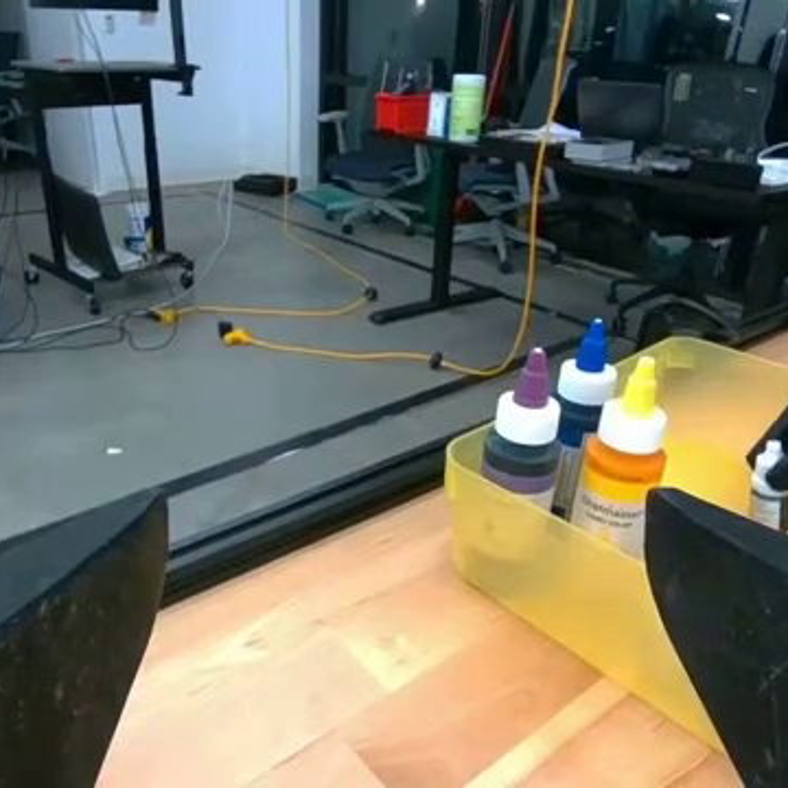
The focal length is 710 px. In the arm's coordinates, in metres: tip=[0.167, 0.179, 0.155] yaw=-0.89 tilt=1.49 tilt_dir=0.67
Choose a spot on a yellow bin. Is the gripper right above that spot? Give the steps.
Yellow bin: pixel (570, 583)
Spot straight below the gripper: below the image
Gap right in the image ≈ 0.091 m
Gap up in the image ≈ 0.148 m
Image right, in the arm's axes = (cos(yaw), sin(yaw)) = (cos(-0.89), sin(-0.89)) = (0.629, -0.777)
Image up, in the arm's axes = (-sin(yaw), cos(yaw)) = (0.777, 0.629)
Move = gap right · image right + gap up · image up = 0.091 · (0.629, -0.777) + 0.148 · (0.777, 0.629) = (0.172, 0.022) m
Target = tip + move = (0.167, 0.179) + (0.172, 0.022) = (0.339, 0.201) m
Distance to move = √(0.172² + 0.022²) = 0.173 m
Lined up (within 0.02 m)? 0.173 ≥ 0.02, so no
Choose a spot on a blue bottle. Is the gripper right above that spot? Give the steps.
Blue bottle: pixel (585, 392)
Spot straight below the gripper: below the image
Gap right in the image ≈ 0.110 m
Gap up in the image ≈ 0.223 m
Image right, in the arm's axes = (cos(yaw), sin(yaw)) = (cos(-0.89), sin(-0.89)) = (0.629, -0.777)
Image up, in the arm's axes = (-sin(yaw), cos(yaw)) = (0.777, 0.629)
Move = gap right · image right + gap up · image up = 0.110 · (0.629, -0.777) + 0.223 · (0.777, 0.629) = (0.242, 0.055) m
Target = tip + move = (0.167, 0.179) + (0.242, 0.055) = (0.409, 0.234) m
Distance to move = √(0.242² + 0.055²) = 0.248 m
Lined up (within 0.02 m)? 0.248 ≥ 0.02, so no
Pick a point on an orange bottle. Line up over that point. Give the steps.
Orange bottle: pixel (624, 456)
Spot straight below the gripper: below the image
Gap right in the image ≈ 0.114 m
Gap up in the image ≈ 0.174 m
Image right, in the arm's axes = (cos(yaw), sin(yaw)) = (cos(-0.89), sin(-0.89)) = (0.629, -0.777)
Image up, in the arm's axes = (-sin(yaw), cos(yaw)) = (0.777, 0.629)
Move = gap right · image right + gap up · image up = 0.114 · (0.629, -0.777) + 0.174 · (0.777, 0.629) = (0.207, 0.021) m
Target = tip + move = (0.167, 0.179) + (0.207, 0.021) = (0.374, 0.200) m
Distance to move = √(0.207² + 0.021²) = 0.208 m
Lined up already (within 0.02 m)? 0.208 ≥ 0.02, so no
